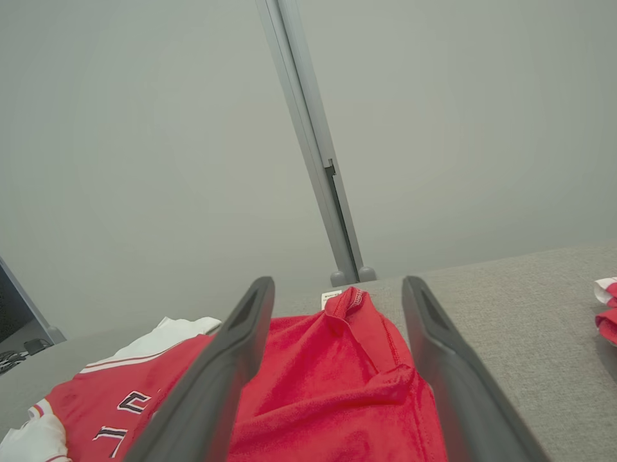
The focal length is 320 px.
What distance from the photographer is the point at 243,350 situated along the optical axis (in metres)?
0.080

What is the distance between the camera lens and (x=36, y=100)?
77.2 cm

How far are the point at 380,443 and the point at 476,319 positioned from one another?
156 millimetres

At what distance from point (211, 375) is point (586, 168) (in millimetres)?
743

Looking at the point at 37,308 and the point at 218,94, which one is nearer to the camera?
the point at 218,94

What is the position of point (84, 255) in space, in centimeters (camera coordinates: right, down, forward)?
(-60.3, 6.7, 89.0)

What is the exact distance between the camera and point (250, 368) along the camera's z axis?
0.082 metres

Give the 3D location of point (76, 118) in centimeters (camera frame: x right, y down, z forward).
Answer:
(-52.6, -25.4, 76.7)

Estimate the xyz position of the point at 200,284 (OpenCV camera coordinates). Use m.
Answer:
(-0.282, 0.142, 0.846)

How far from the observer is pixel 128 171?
78.5 centimetres

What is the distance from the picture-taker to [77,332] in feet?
3.289

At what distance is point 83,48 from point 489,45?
805mm

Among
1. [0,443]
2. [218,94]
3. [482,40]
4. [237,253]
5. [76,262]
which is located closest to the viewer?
[0,443]

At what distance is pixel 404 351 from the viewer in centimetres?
26.1

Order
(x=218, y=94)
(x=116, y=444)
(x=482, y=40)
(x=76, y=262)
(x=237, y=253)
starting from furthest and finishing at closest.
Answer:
(x=76, y=262)
(x=237, y=253)
(x=218, y=94)
(x=482, y=40)
(x=116, y=444)

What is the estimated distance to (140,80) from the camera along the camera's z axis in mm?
712

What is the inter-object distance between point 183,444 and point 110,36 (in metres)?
0.864

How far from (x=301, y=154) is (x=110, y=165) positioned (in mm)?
461

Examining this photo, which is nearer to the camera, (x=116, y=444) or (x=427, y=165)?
(x=116, y=444)

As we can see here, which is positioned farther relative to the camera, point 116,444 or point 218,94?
point 218,94

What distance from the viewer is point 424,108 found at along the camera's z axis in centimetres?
60.1

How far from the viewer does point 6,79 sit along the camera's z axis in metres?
0.769

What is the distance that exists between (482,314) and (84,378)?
0.450 metres
